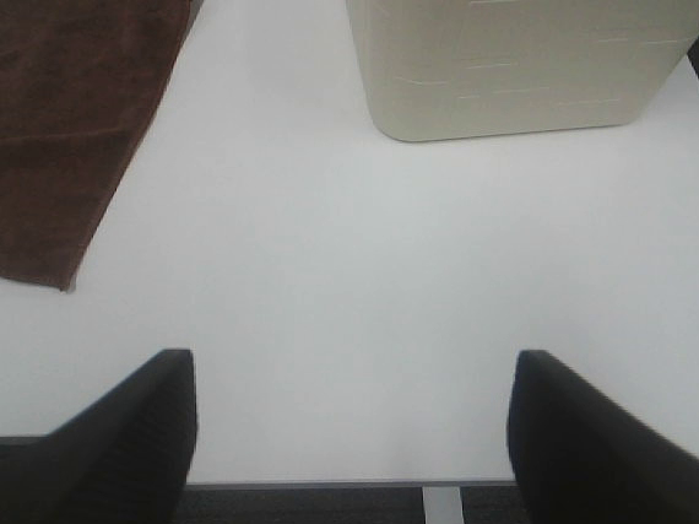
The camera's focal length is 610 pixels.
What distance separates pixel x=378, y=160 from the camera? Round it. 45 centimeters
Does the gap between the lens and pixel x=209, y=134 exceed 110 centimeters? No
Does pixel x=124, y=70 sit beyond the 40 centimeters mark from the camera? Yes
the depth at pixel x=7, y=149? Round it. 43 centimeters
How far does pixel x=423, y=431 lie from the point of view of this shot? Round it. 34 centimeters
I want the depth gap: how far behind pixel x=109, y=409 is pixel x=70, y=354? Round it. 26 centimeters
Q: distance between pixel x=70, y=354 and pixel x=378, y=160? Round it. 24 centimeters
